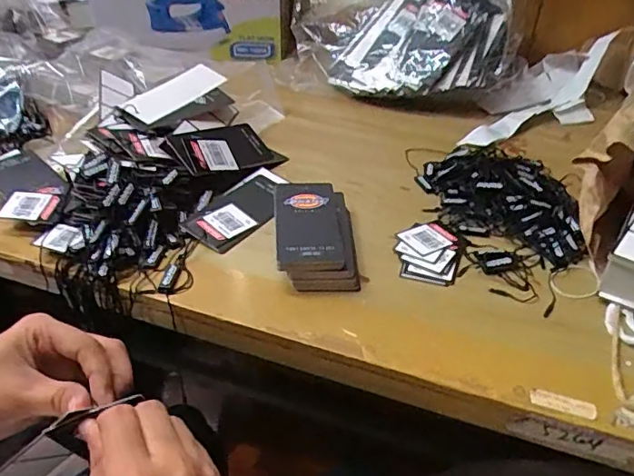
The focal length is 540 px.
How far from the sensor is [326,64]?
714 millimetres

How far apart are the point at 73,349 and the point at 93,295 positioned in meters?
0.129

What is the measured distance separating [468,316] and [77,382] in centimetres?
25.9

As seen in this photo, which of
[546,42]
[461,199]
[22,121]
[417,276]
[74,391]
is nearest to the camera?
[74,391]

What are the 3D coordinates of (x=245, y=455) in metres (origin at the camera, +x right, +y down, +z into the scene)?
(-0.168, 0.512, 1.259)

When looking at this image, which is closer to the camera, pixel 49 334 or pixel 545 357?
pixel 49 334

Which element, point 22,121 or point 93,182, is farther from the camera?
point 22,121

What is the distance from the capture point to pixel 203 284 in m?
0.408

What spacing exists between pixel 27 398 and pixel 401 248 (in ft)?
0.929

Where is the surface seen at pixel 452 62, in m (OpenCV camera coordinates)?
(0.161, -0.209, 0.635)

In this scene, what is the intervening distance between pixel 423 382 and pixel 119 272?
0.772ft

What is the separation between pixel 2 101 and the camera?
1.879 feet

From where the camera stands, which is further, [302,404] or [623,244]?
[302,404]

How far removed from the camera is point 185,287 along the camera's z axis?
400 millimetres

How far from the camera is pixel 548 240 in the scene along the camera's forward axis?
448 mm

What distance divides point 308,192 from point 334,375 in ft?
0.530

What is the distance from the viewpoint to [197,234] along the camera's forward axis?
447 millimetres

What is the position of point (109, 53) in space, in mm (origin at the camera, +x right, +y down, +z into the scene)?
(-258, -229, 664)

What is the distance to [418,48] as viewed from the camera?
0.647 m

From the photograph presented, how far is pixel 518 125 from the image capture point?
632mm

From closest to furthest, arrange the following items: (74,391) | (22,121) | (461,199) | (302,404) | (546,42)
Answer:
(74,391) < (461,199) < (22,121) < (546,42) < (302,404)

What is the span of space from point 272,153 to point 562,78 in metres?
0.410

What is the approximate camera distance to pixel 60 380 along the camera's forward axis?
0.296m
